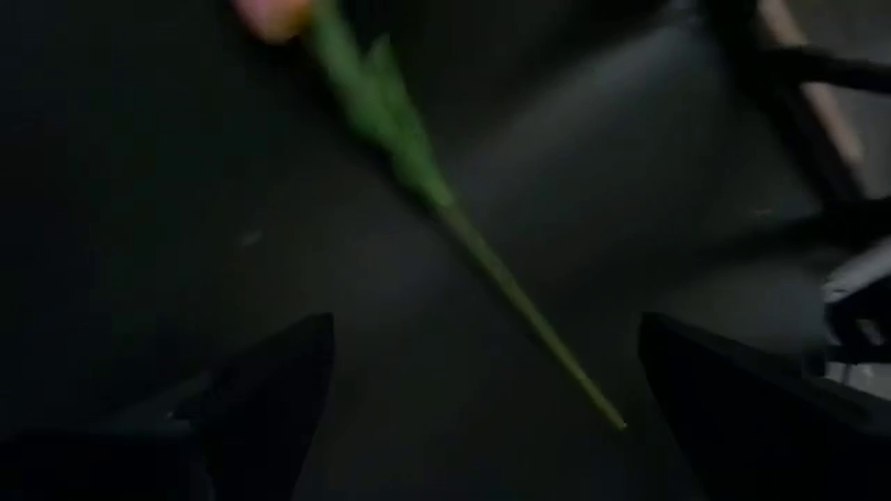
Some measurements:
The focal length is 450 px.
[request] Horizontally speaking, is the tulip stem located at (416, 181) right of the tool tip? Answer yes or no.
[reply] No.
